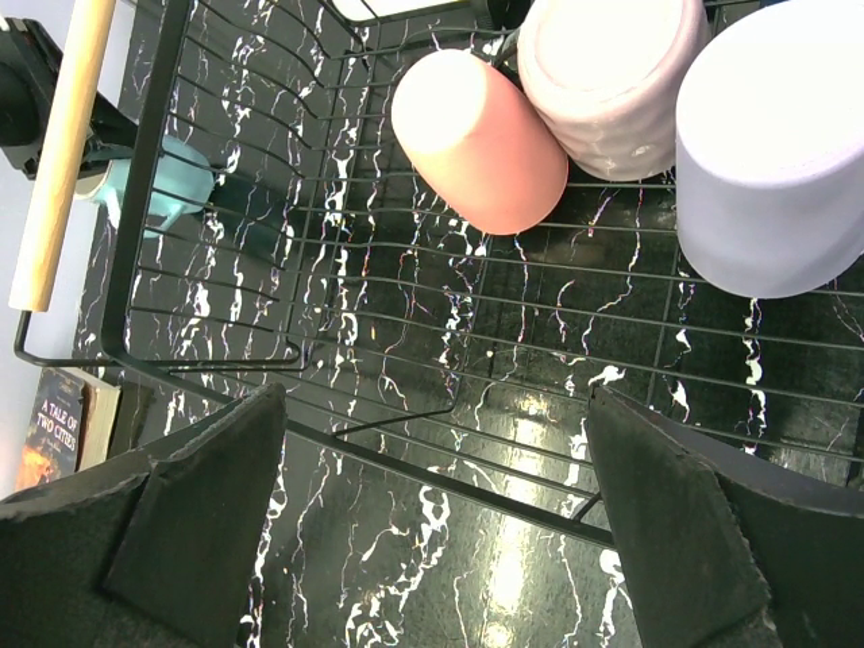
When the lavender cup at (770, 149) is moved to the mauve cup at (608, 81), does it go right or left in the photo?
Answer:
Left
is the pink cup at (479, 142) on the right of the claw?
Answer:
Yes
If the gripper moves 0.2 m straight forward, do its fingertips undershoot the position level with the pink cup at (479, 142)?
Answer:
No
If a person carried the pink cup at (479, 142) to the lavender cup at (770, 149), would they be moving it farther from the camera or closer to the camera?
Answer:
Closer
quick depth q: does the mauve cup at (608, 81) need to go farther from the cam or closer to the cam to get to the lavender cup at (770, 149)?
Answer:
Closer
